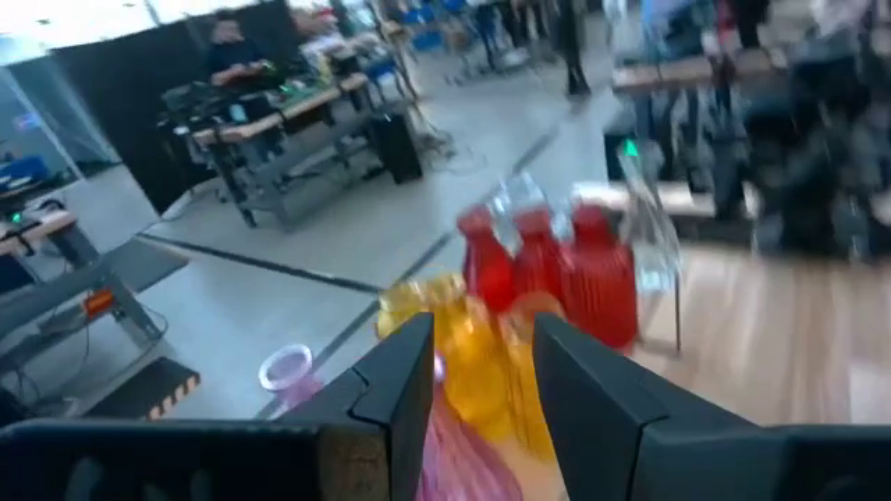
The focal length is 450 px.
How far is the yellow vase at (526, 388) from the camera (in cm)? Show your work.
Actual size ≈ 10.8 cm
Edges: (524, 446), (531, 294)
Size in the image = √((531 − 524)² + (446 − 294)²) = 152 px
Distance from the camera = focal length × actual size ÷ size in the image = 450 × 10.8 ÷ 152 = 32.0 cm
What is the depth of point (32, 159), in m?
4.34
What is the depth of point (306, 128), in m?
3.67
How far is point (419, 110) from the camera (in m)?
5.30
